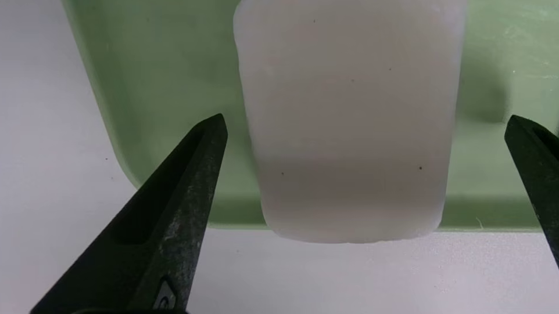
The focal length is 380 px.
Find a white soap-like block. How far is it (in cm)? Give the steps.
Location: (348, 100)
Endpoints: (245, 108), (456, 102)
Apparent span = √((456 - 245)² + (108 - 102)²) = 211 px
True span ≈ 5.9 cm
Distance from the camera = focal length · true span / apparent span = 380 · 5.9 / 211 = 10.6 cm
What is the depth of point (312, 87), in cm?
10.1
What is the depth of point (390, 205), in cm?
11.7
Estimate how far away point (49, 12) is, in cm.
12.4
